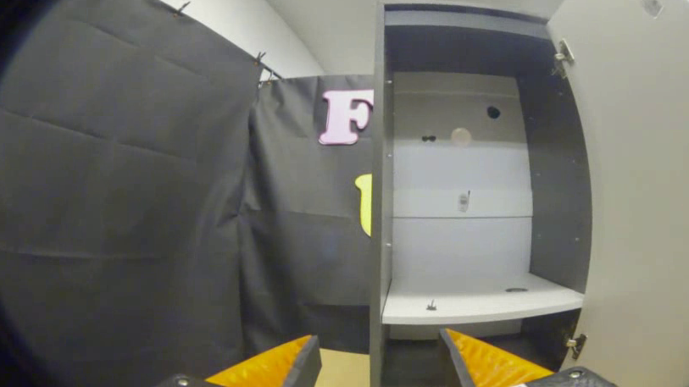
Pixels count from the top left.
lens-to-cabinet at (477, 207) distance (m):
0.646
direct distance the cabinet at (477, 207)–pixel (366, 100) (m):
0.732
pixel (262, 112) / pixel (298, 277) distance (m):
0.799
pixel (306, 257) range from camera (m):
0.997
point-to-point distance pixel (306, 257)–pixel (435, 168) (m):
0.612
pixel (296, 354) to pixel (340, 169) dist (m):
0.963
